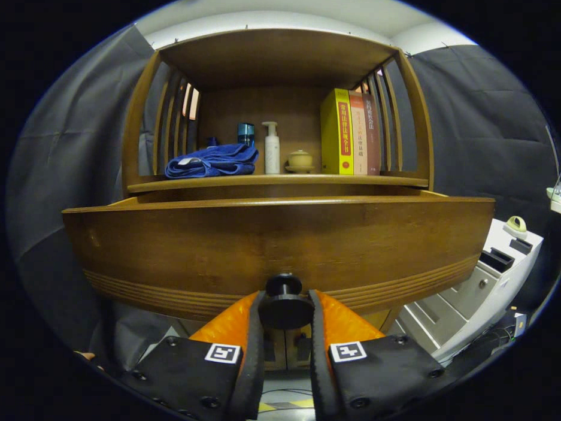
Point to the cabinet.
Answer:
(277,47)

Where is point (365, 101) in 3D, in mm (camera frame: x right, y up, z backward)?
(227, 346, -422)

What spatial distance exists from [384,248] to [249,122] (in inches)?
24.96

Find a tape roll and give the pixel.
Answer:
(515, 224)

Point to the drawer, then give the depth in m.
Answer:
(277, 244), 0.134 m

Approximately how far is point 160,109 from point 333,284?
0.536 m

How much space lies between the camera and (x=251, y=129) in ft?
1.803

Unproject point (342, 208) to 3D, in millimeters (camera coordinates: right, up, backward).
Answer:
(42, 2, -130)

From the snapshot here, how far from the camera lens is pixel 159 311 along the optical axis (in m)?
0.145

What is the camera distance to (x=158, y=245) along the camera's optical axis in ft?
0.437

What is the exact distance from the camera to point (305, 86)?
1.882ft

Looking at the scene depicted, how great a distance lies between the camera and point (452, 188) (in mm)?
1008

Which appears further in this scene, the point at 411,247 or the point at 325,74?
the point at 325,74

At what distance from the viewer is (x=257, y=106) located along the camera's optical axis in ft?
1.962

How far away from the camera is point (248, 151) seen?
45.3cm

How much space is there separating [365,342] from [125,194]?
0.392 m

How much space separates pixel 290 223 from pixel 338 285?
73 mm

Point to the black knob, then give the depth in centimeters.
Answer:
(285,305), 10.0 centimeters

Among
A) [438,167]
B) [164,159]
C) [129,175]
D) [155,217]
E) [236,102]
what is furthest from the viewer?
[438,167]

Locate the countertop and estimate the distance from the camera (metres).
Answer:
[277,181], 0.281 metres

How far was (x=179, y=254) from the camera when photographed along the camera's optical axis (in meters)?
0.135

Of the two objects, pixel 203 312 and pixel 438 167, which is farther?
pixel 438 167
